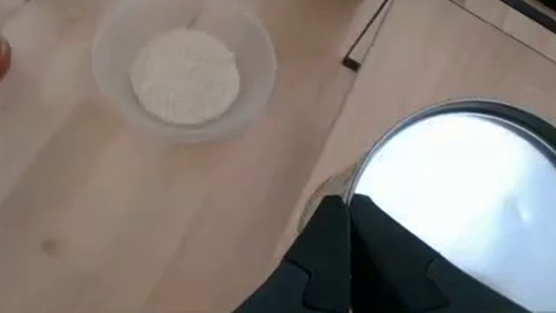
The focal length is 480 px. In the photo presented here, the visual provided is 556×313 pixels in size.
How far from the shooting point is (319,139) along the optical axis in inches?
18.62

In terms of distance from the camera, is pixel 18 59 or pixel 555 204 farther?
pixel 18 59

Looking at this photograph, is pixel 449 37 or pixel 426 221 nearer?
pixel 426 221

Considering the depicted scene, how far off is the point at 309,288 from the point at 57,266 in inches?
14.87

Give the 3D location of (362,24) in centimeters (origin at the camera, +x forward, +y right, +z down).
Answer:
(52.9, 9.7, -15.2)

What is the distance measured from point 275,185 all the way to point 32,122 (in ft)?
0.728

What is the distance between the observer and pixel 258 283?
16.45 inches

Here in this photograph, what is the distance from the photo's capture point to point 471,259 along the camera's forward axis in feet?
0.422

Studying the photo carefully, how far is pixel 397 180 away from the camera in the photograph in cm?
13.1

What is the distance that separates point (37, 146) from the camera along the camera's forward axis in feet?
1.354

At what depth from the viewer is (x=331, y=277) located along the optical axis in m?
0.067

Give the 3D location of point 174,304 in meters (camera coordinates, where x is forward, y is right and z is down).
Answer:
(0.398, -0.085, 0.124)

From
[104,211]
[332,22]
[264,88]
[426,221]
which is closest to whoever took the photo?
[426,221]

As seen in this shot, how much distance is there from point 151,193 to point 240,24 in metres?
0.186

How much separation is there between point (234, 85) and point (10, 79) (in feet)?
0.652

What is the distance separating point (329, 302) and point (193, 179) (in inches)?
15.02

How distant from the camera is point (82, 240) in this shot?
397 millimetres

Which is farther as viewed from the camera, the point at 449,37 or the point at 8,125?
the point at 449,37

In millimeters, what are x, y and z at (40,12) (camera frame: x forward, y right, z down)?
(451, -225, -137)

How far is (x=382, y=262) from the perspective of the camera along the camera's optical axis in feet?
0.240

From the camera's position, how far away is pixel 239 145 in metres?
0.453

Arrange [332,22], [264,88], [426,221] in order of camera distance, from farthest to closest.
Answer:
[332,22]
[264,88]
[426,221]

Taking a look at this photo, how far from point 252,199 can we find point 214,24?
0.593ft
